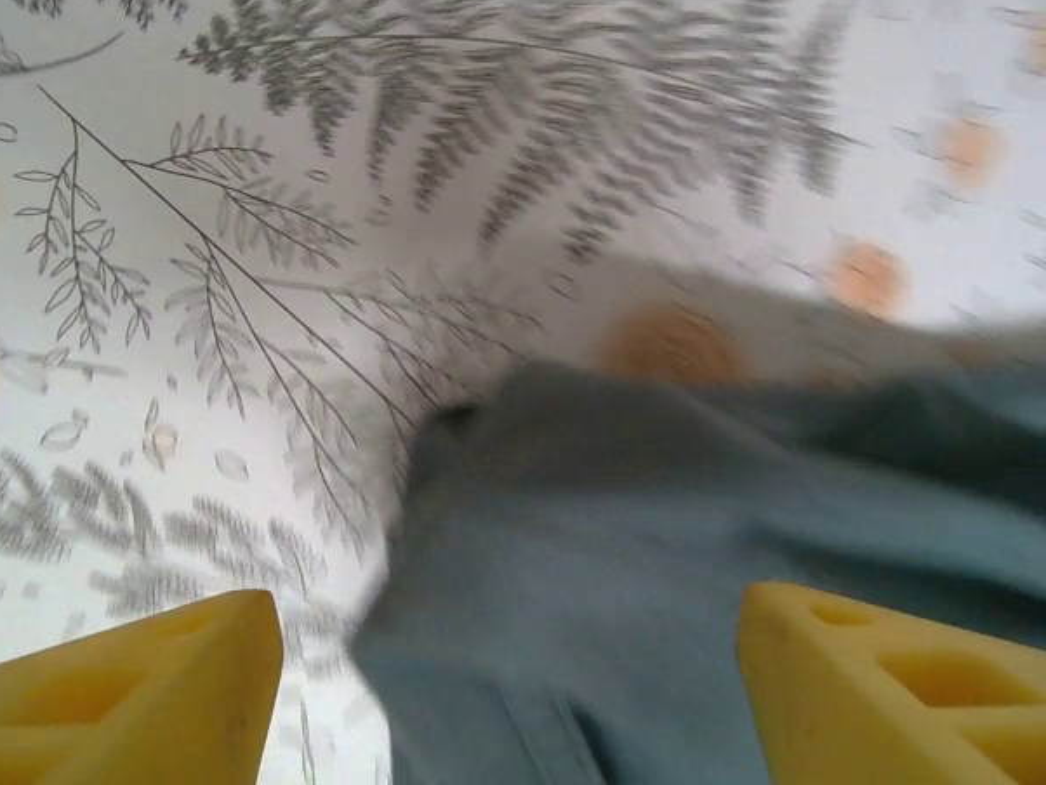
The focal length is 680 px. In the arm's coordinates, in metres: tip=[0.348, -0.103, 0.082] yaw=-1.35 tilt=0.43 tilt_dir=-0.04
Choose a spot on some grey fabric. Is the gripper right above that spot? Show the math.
Grey fabric: pixel (596, 516)
Going straight down, the gripper lands at: (484, 539)
Gap right in the image ~ 0.022 m
Gap up in the image ~ 0.004 m
Image right, in the arm's axes = (cos(yaw), sin(yaw)) = (cos(-1.35), sin(-1.35)) = (0.219, -0.976)
Image up, in the arm's axes = (-sin(yaw), cos(yaw)) = (0.976, 0.219)
Move = gap right * image right + gap up * image up = 0.022 * (0.219, -0.976) + 0.004 * (0.976, 0.219) = (0.009, -0.021) m
New position = tip + move = (0.348, -0.103) + (0.009, -0.021) = (0.357, -0.124) m
Distance to move = sqrt(0.009**2 + (-0.021)**2) = 0.023 m
Lined up (within 0.02 m)? 0.023 >= 0.02, so no
